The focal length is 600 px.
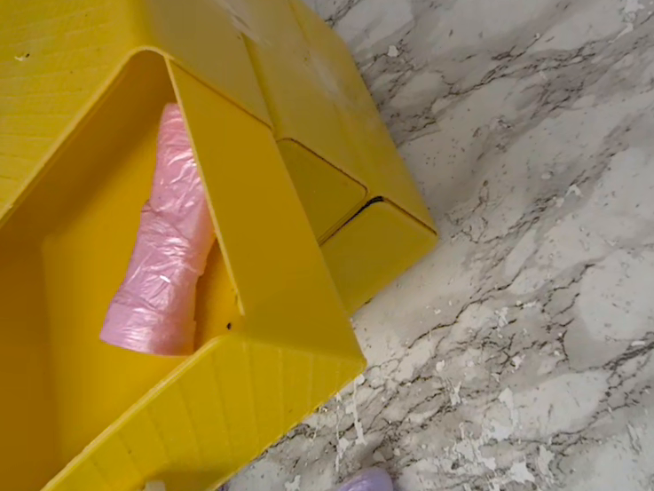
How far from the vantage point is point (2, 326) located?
331mm

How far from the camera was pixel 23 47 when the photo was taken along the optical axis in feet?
1.06

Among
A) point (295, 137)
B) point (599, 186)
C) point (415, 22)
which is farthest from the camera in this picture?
point (415, 22)

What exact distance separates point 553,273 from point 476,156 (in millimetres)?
94

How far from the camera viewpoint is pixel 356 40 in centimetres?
49.9

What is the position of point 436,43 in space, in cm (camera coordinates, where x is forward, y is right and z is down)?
(43.9, 8.4, -14.3)

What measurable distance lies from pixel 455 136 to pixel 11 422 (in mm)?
301

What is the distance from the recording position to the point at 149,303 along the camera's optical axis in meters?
0.25

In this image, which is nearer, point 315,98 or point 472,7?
point 315,98

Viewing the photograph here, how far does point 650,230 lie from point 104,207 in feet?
0.98

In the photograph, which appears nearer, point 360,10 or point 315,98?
point 315,98

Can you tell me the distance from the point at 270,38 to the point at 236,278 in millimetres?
202

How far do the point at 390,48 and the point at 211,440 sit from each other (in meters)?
0.34

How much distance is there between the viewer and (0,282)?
0.34m

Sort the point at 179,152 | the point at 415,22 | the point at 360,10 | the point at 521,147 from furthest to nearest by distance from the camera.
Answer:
the point at 360,10, the point at 415,22, the point at 521,147, the point at 179,152

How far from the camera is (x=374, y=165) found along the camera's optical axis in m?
0.36

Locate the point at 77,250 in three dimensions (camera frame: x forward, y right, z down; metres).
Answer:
(0.353, -0.141, 0.002)

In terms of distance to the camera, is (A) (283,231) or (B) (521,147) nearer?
(A) (283,231)

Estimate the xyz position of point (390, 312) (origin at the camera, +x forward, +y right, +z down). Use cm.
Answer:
(39.9, 4.4, 4.1)

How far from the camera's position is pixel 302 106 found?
0.32 m

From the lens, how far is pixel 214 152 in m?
0.22

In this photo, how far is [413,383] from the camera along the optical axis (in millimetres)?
373

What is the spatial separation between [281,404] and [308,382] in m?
0.01
